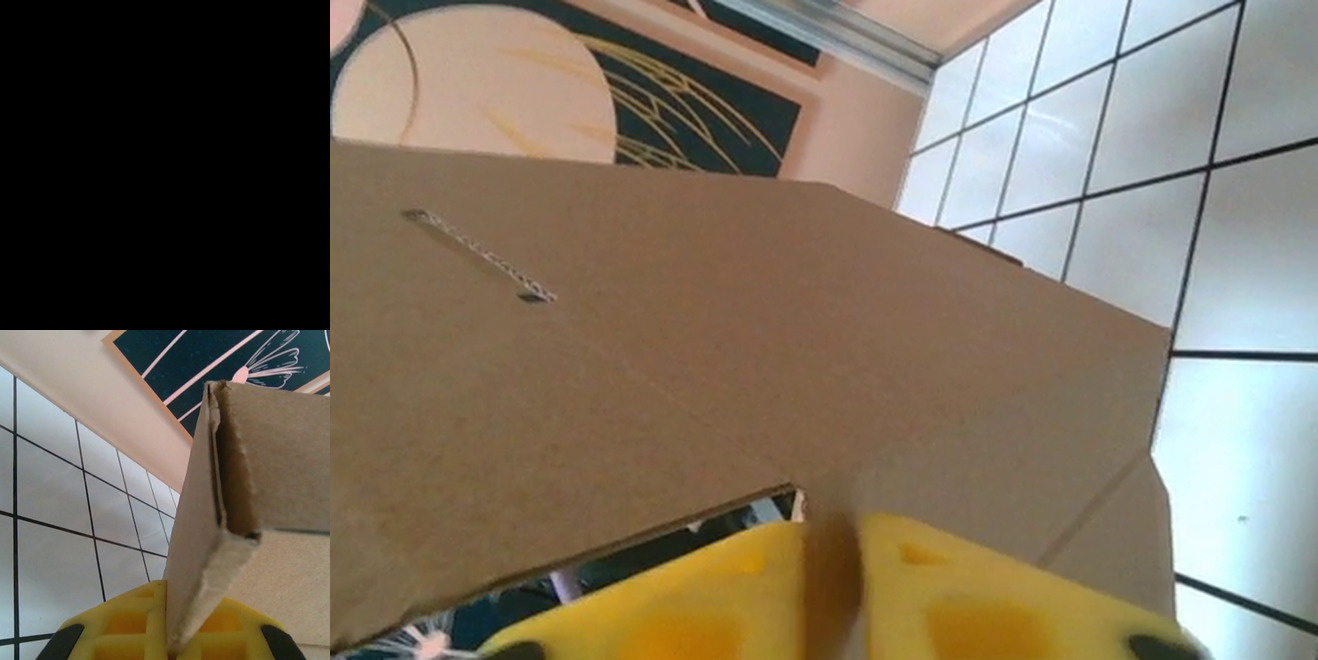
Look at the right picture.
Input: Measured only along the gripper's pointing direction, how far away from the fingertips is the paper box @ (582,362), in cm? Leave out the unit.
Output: 2.3
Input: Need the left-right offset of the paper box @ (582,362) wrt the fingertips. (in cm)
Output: left: 3.4
